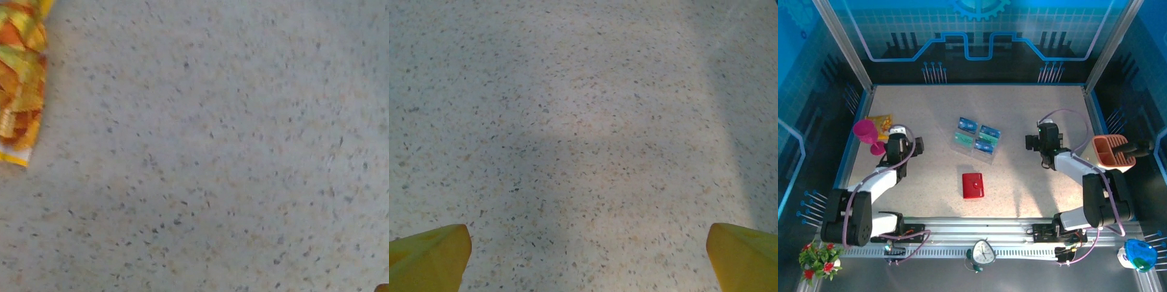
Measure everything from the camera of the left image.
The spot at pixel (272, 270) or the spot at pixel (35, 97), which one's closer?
Looks like the spot at pixel (272, 270).
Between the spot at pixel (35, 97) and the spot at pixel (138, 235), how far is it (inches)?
I get 4.0 in.
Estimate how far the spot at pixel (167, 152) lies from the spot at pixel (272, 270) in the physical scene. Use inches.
roughly 3.4 in
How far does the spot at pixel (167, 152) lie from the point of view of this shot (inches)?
Roughly 8.5 in from the viewpoint.
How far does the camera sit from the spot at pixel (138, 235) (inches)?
That's 7.4 in.
